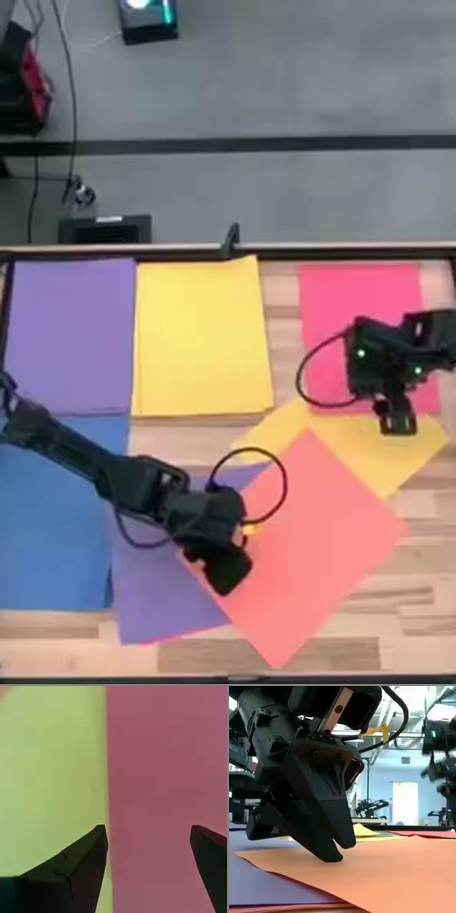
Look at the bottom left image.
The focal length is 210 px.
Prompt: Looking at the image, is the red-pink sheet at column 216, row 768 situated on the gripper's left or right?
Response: right

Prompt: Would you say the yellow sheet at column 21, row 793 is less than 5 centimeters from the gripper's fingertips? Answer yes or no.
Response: no

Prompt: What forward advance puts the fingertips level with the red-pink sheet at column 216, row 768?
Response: 0.033 meters

